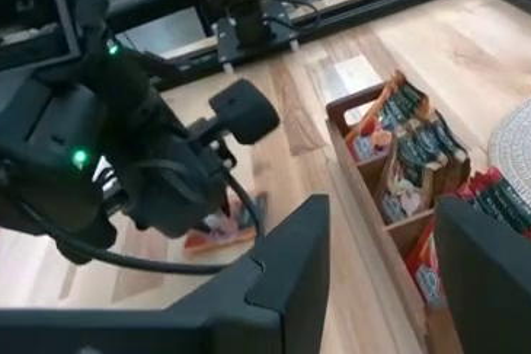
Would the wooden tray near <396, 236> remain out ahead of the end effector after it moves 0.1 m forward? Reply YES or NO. YES
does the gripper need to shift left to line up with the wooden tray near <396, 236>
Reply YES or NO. NO
